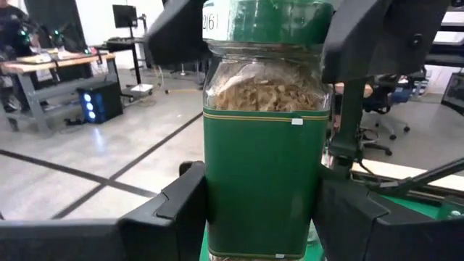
How far would my fingertips travel in a straight line to get to the green-lidded jar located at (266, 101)? No need to be exact. Write numbers in words. forty-five millimetres
